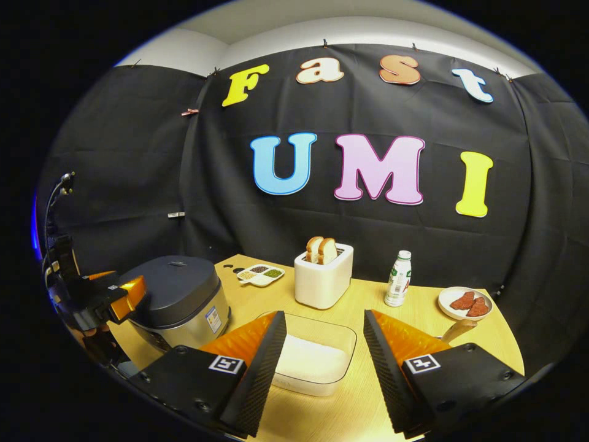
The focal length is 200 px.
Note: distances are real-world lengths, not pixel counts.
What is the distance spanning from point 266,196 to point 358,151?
18.13 inches

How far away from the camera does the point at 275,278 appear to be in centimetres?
69.2

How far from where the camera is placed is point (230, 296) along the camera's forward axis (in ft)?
1.90

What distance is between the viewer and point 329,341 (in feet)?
1.13

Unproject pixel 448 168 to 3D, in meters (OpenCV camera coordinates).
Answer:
(0.584, -0.242, 0.564)

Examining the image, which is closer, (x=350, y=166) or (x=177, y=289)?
(x=177, y=289)

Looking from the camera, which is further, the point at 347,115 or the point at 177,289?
the point at 347,115

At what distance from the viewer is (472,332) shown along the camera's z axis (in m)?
0.27

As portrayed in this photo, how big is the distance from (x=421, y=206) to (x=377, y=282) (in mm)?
376

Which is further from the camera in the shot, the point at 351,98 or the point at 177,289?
the point at 351,98

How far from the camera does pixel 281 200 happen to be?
871mm

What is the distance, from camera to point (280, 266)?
82.9cm

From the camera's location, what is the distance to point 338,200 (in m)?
0.77

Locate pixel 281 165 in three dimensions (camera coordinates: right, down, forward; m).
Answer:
(-0.062, -0.279, 0.844)

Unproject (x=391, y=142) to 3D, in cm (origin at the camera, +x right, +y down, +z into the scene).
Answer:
(36.9, -36.0, 64.6)

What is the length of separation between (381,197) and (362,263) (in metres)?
0.32

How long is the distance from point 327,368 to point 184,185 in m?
1.08

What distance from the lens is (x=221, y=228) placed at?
38.02 inches

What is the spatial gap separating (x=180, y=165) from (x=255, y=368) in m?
1.14

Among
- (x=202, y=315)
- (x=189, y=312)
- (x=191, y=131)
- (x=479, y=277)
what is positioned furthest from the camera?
(x=191, y=131)

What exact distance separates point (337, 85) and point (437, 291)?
1.07 m

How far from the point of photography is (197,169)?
936 millimetres

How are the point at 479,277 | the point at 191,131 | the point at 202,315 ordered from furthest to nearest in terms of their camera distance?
the point at 191,131, the point at 479,277, the point at 202,315
